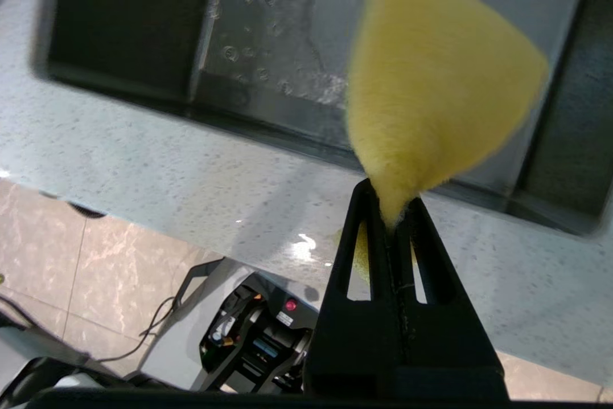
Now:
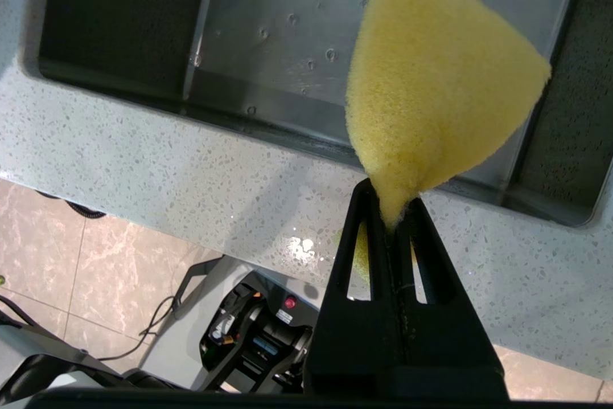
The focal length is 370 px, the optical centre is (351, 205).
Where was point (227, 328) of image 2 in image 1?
[228, 330]
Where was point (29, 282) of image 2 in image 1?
[28, 281]
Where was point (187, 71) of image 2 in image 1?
[192, 74]
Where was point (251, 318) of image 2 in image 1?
[252, 320]
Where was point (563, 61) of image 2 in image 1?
[569, 68]
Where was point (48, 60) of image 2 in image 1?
[57, 62]
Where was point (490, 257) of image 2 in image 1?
[497, 265]
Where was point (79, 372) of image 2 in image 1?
[82, 374]
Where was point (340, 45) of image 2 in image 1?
[346, 50]
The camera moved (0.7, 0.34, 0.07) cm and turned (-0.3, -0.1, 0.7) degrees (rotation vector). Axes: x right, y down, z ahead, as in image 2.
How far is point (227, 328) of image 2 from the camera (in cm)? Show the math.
Same point in image 1: (228, 330)
Lens distortion: small
With the camera's turn undone = (228, 330) rotated by (0.3, 0.1, -0.7) degrees = (230, 329)
Disparity in x = 230 - 227 = 3 px, too small to triangulate
Depth by eye ~ 104.7 cm
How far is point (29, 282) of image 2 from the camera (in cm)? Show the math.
Same point in image 1: (28, 281)
Lens distortion: too large to triangulate
Depth by eye ~ 144.5 cm
